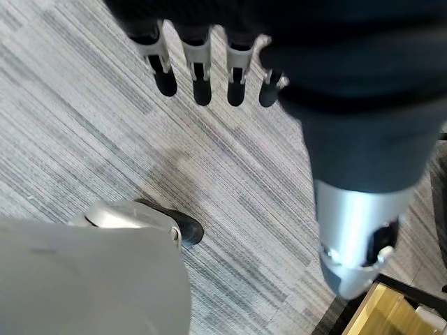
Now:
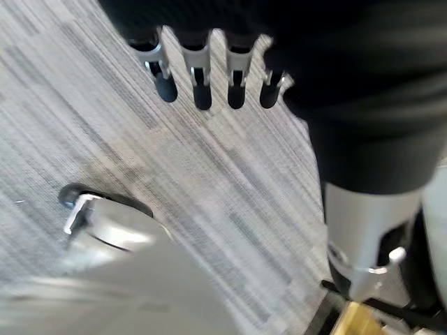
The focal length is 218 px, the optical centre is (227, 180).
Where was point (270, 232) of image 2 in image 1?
[283, 213]
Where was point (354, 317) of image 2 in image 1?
[381, 299]
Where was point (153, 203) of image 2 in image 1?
[156, 191]
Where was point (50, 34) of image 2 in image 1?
[33, 25]
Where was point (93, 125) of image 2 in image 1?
[88, 116]
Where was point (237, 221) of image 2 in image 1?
[246, 204]
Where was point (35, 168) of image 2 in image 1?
[39, 165]
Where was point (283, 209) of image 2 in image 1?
[297, 187]
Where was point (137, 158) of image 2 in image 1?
[136, 146]
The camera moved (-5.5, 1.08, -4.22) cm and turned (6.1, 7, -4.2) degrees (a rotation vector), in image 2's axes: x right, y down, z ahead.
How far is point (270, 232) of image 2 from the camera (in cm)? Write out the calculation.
Match in image 1: (283, 213)
Lens distortion: small
Without the rotation = (283, 213) rotated by (-6.1, -7, 4.2) degrees = (253, 239)
Disparity in x = 253 - 270 = -17 px
Pixels from centre = 253 - 227 = 26 px
Depth = (focal length * move right - pixels from centre * move ahead) / disparity = (218 * (-5.5) - 26 * (-4.22)) / (-17) = (-1199 - (-109.72)) / (-17) = -1089.28 / (-17) = 64.1 cm
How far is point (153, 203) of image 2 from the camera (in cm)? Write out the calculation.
Match in image 1: (156, 191)
Lens distortion: small
Without the rotation = (156, 191) rotated by (-6.1, -7, 4.2) degrees = (123, 209)
Disparity in x = 123 - 153 = -30 px
Pixels from centre = 123 - 227 = -104 px
Depth = (focal length * move right - pixels from centre * move ahead) / disparity = (218 * (-5.5) - (-104) * (-4.22)) / (-30) = (-1199 - 438.88) / (-30) = -1637.88 / (-30) = 54.6 cm
